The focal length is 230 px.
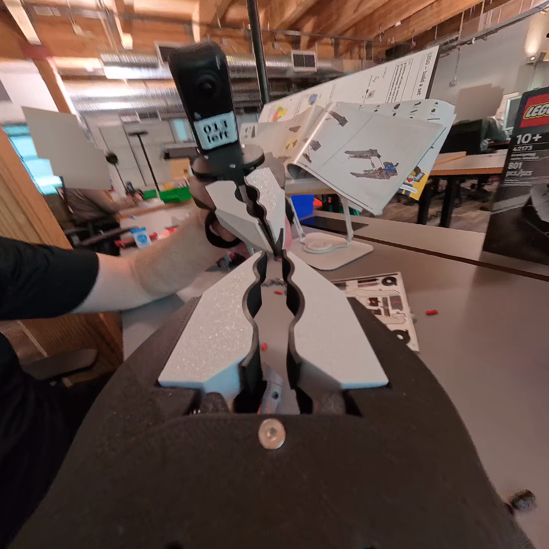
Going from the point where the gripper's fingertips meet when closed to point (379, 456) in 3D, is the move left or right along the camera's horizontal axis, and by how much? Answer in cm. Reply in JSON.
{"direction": "right", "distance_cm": 2.1}

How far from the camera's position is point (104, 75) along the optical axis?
481.2 cm

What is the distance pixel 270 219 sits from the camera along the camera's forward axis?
16.9 centimetres

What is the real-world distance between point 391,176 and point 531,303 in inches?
10.75

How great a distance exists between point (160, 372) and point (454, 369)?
0.302 metres

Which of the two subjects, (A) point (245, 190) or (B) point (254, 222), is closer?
(B) point (254, 222)

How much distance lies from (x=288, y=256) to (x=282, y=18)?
232.55 inches

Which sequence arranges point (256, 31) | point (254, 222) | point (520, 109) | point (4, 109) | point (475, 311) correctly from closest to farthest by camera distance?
point (254, 222), point (475, 311), point (520, 109), point (256, 31), point (4, 109)

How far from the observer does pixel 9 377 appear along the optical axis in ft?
0.970

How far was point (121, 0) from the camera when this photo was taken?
3063 millimetres

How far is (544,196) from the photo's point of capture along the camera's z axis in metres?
0.366

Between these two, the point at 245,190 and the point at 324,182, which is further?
the point at 324,182

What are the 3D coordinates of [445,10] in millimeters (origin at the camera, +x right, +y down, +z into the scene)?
(3522, -5441, 4741)

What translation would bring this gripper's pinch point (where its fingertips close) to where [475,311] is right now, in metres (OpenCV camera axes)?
(0.280, 0.066, 0.169)

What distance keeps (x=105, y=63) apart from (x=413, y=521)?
545.3cm

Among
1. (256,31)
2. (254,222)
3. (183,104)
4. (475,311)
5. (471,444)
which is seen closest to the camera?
(471,444)

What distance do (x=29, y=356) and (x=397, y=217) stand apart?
3888 mm

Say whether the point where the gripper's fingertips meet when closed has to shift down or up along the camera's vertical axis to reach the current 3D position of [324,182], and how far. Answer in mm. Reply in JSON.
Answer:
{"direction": "up", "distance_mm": 153}

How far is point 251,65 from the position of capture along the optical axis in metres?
4.560

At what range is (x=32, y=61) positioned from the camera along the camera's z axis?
3.537 m

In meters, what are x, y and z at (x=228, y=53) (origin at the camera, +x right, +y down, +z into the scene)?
(-0.853, -4.127, 4.309)

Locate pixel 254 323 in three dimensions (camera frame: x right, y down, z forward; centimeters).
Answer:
(-0.7, 1.7, 8.1)

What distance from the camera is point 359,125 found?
0.461 metres

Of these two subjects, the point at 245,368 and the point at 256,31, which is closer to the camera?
the point at 245,368

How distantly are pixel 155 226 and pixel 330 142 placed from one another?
1.134 m

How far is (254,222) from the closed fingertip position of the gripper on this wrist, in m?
0.030

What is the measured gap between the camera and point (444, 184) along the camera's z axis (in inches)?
160.93
